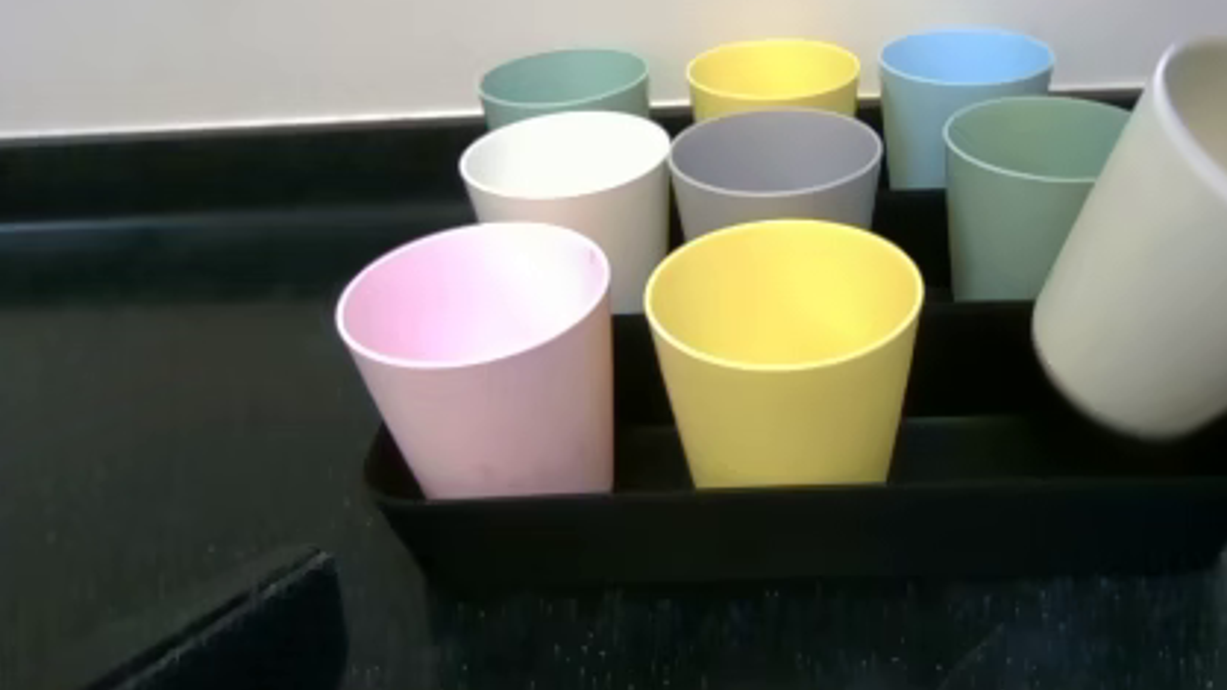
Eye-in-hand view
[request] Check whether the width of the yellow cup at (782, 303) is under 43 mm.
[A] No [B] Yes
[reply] A
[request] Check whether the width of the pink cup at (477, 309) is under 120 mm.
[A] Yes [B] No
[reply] A
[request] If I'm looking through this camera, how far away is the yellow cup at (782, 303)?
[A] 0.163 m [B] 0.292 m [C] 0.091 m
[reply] B
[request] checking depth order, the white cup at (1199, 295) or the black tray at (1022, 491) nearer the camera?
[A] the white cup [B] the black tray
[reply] A
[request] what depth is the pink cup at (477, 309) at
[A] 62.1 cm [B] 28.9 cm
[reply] B
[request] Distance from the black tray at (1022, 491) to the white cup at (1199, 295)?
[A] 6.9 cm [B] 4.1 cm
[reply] A
